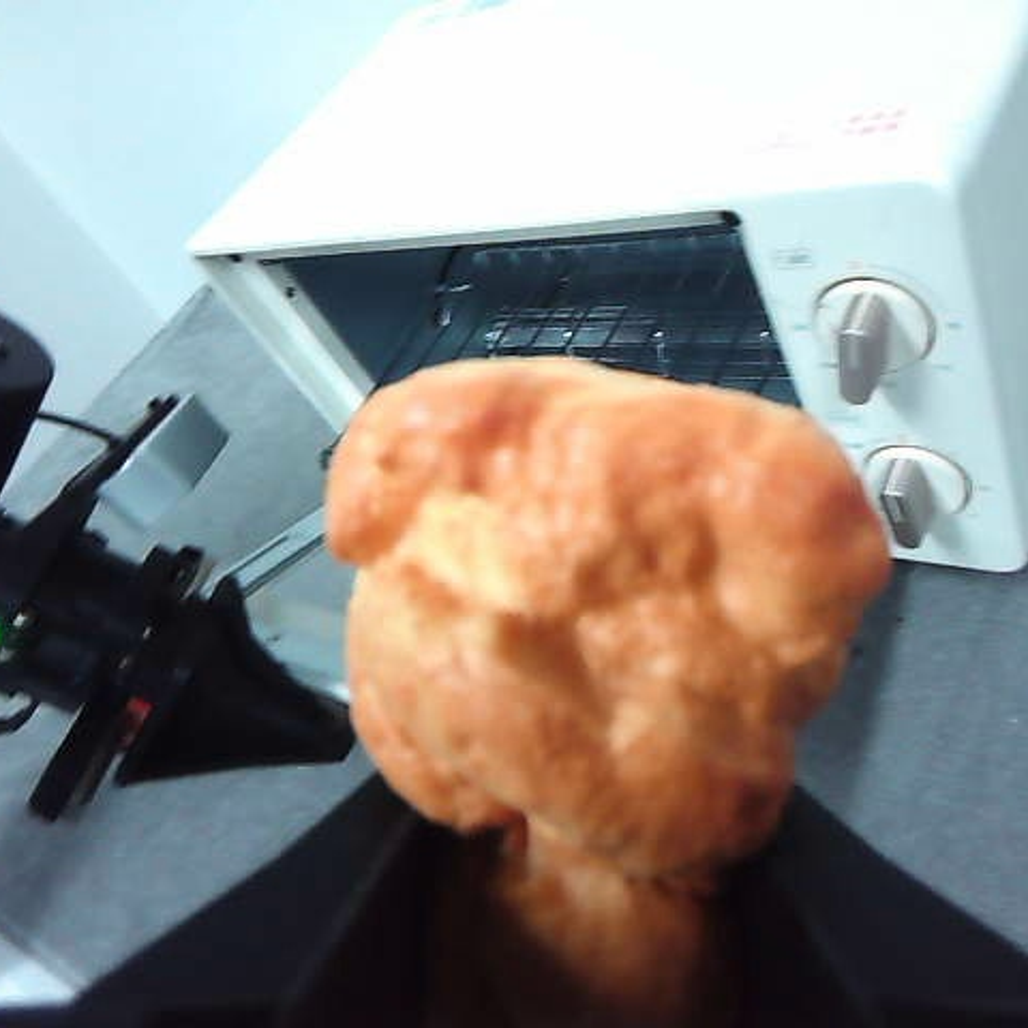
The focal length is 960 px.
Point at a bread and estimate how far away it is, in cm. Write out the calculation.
Pixel: (624, 568)
Edges: (361, 574), (790, 757)
Size in the image = sqrt((790 - 361)^2 + (757 - 574)^2) = 466 px
True size ≈ 4.0 cm
Distance = focal length * true size / size in the image = 960 * 4.0 / 466 = 8.2 cm
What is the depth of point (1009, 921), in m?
0.318
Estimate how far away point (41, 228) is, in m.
1.377
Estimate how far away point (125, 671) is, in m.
0.341
